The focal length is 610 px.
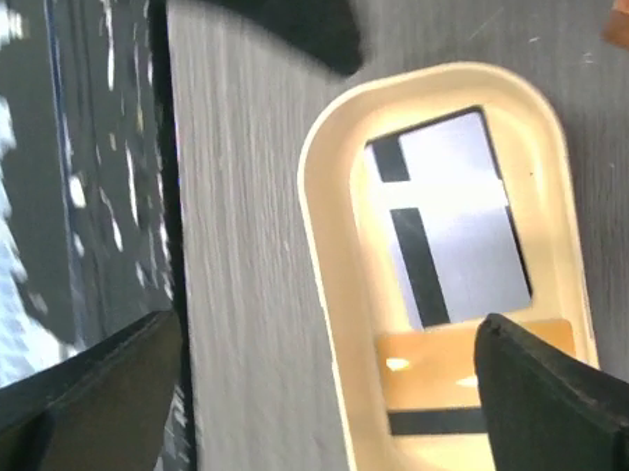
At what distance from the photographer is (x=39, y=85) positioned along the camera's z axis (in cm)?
33.4

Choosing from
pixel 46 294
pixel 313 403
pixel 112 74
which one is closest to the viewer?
pixel 313 403

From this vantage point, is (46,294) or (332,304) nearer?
(332,304)

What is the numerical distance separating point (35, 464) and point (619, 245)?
23.4 centimetres

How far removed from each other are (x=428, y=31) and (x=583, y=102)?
72 millimetres

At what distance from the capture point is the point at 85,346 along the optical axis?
34.2 cm

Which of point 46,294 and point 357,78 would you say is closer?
point 357,78

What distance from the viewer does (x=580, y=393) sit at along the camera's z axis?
90 millimetres

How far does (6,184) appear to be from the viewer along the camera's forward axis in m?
0.349

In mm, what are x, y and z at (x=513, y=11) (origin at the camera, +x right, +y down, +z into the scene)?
(84, -93, 251)

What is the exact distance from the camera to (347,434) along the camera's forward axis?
0.253 m

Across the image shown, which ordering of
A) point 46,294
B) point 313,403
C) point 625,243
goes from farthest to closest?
point 46,294
point 313,403
point 625,243

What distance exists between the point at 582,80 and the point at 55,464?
237 mm

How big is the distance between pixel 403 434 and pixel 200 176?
0.529ft

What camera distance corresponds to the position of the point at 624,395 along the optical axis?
8.9cm

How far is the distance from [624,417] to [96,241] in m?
0.302

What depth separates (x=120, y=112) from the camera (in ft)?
1.055

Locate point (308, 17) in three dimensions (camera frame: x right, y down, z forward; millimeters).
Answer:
(-1, -42, 118)

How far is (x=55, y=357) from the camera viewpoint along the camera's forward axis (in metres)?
0.349

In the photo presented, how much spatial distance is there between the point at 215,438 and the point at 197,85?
0.184 m

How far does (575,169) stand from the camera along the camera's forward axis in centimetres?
24.8

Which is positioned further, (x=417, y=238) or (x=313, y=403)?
(x=313, y=403)

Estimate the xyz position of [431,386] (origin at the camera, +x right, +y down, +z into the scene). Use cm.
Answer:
(5.4, 6.9, 27.2)
